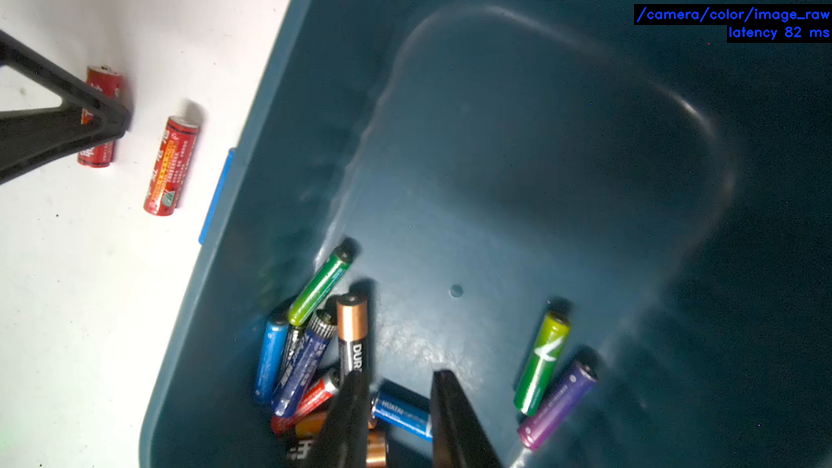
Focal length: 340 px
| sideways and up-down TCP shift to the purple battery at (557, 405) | right 71 millimetres, down 52 millimetres |
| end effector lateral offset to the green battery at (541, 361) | right 63 millimetres |
